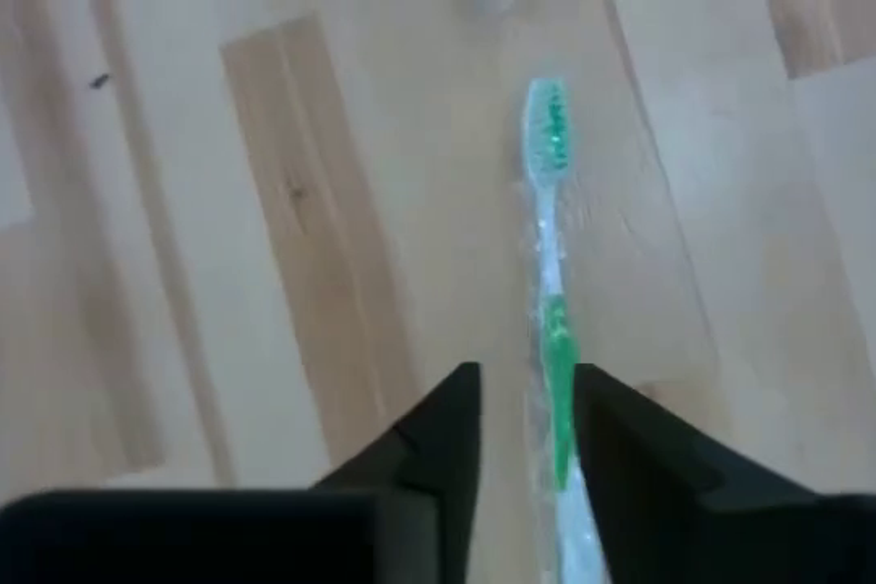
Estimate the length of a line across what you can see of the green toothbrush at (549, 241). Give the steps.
Actual size ≈ 13.3 cm
Edges: (544, 78), (559, 488)
Size in the image = √((559 - 544)² + (488 - 78)²) = 410 px
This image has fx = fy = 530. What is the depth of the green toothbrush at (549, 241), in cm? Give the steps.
Distance from the camera = focal length · actual size / size in the image = 530 · 13.3 / 410 = 17.2 cm
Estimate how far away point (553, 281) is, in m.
0.17
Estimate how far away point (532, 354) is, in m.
0.17
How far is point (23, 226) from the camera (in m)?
0.20
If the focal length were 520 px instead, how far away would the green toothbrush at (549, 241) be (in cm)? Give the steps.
Distance from the camera = focal length · actual size / size in the image = 520 · 13.3 / 410 = 16.9 cm
